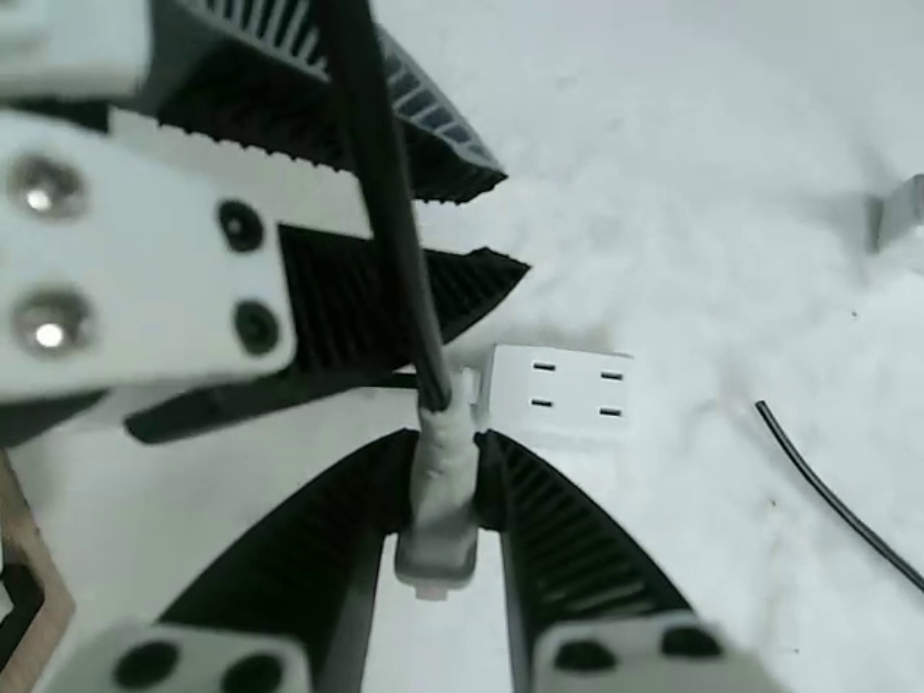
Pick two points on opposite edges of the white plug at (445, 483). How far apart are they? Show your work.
Actual size ≈ 1.2 cm
Endpoints: (410, 480), (476, 486)
Size in the image = √((476 - 410)² + (486 - 480)²) = 66 px
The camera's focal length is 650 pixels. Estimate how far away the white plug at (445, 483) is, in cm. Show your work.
Depth = focal length · actual size / size in the image = 650 · 1.2 / 66 = 11.8 cm
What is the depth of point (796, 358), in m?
0.232
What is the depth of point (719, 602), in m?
0.203
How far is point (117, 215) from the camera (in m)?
0.061
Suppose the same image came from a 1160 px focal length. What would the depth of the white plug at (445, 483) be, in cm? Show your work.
Depth = focal length · actual size / size in the image = 1160 · 1.2 / 66 = 21.1 cm
